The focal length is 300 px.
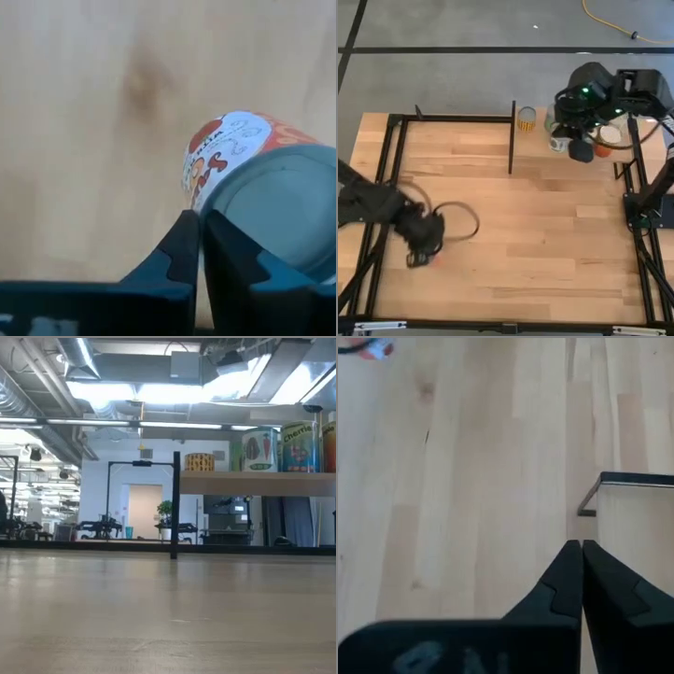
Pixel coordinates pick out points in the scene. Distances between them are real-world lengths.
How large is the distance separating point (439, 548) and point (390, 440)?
20.7 centimetres

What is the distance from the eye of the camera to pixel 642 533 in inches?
12.64

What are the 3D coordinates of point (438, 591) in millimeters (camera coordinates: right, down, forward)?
(-100, 128, 472)

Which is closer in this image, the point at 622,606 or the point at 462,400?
the point at 622,606

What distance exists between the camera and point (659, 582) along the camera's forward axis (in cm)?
30.7

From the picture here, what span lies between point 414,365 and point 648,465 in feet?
1.518

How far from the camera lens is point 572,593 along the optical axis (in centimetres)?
6.5

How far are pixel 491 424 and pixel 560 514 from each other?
7.91 inches

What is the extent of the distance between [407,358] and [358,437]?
176 mm

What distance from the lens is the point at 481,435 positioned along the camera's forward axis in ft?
1.749

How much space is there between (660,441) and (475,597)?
406 millimetres

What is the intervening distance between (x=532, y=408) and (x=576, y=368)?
0.120 meters

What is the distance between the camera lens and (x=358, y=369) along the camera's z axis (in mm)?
588

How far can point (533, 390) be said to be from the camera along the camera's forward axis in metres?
0.548

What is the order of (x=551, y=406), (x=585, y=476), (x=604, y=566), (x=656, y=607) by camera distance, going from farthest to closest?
(x=551, y=406) → (x=585, y=476) → (x=604, y=566) → (x=656, y=607)

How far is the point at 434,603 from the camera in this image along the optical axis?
1.536 ft

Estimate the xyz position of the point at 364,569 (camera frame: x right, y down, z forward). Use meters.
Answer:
(-0.212, 0.096, 0.491)

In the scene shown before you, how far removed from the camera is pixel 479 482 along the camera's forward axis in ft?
1.676

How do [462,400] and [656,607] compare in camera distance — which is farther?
[462,400]

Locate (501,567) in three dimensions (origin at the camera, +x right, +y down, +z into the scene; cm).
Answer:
(-0.6, 9.4, 47.2)

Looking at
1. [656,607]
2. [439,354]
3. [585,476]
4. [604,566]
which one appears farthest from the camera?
[439,354]

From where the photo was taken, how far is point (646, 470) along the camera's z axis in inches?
19.30

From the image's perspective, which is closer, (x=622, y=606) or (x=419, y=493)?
(x=622, y=606)
